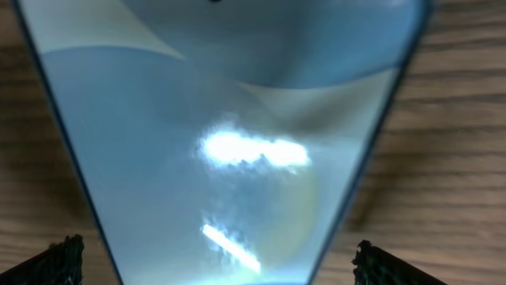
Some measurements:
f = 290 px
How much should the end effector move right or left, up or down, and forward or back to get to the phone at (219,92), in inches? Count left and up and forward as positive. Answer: [0.0, 2.3, -0.4]
